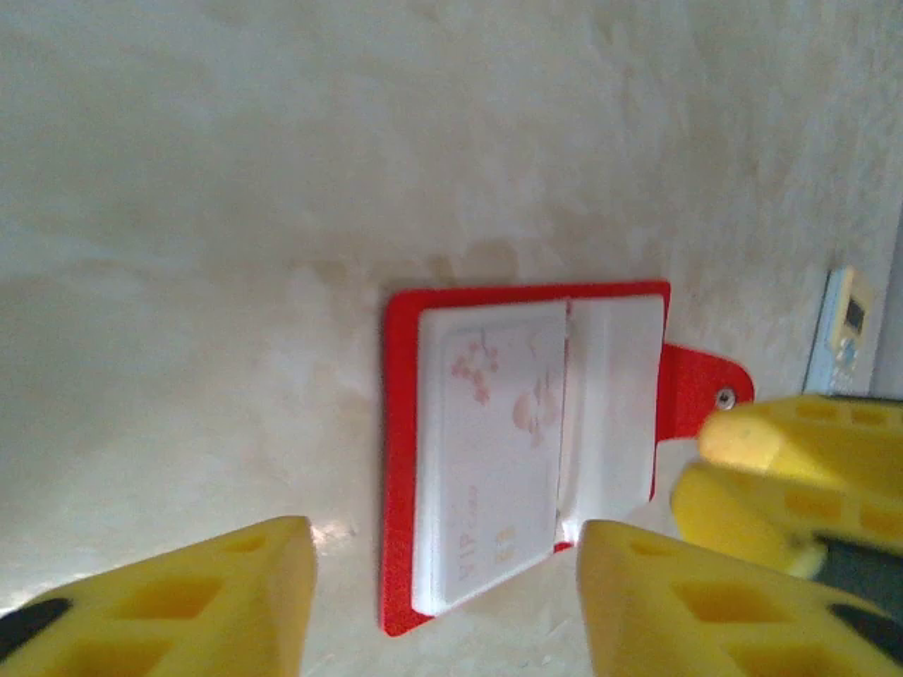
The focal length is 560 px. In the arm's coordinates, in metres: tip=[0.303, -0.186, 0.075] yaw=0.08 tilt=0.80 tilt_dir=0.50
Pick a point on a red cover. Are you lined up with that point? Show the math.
Red cover: pixel (692, 377)
Going straight down, the gripper lands at: (276, 452)
Gap right in the image ≈ 0.217 m
Gap up in the image ≈ -0.010 m (as if seen from straight overhead; perspective puts the point's pixel above the landing spot)
Image right, in the arm's axes = (cos(yaw), sin(yaw)) = (cos(0.08), sin(0.08)) = (0.997, 0.080)
Image up, in the arm's axes = (-sin(yaw), cos(yaw)) = (-0.080, 0.997)
Move = gap right × image right + gap up × image up = 0.217 × (0.997, 0.080) + (-0.010) × (-0.080, 0.997) = (0.217, 0.007) m
New position = tip + move = (0.303, -0.186) + (0.217, 0.007) = (0.520, -0.179) m
Length of the move = √(0.217² + 0.007²) = 0.217 m
Lined up (within 0.02 m)? 0.217 ≥ 0.02, so no
